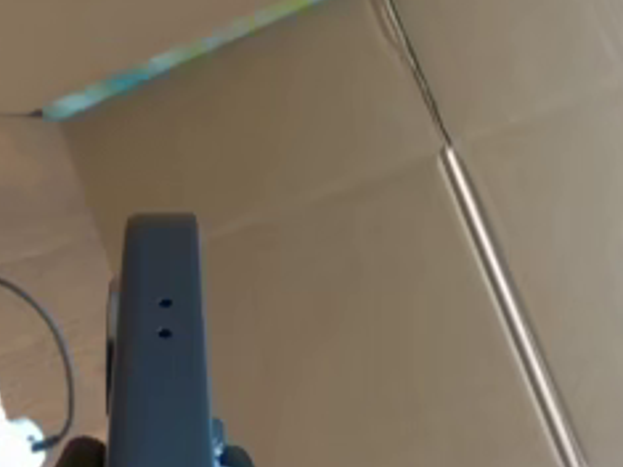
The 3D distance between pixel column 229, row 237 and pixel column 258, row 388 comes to 18.7 centimetres.
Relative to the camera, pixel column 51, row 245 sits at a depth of 96.9 centimetres.
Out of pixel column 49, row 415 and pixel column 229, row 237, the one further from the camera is pixel column 229, row 237.
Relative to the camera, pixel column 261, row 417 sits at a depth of 106.8 centimetres.
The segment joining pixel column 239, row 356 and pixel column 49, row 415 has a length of 28.1 centimetres.
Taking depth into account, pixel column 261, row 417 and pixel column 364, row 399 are 12.9 centimetres apart.
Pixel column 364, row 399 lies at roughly 103.8 centimetres from the camera.
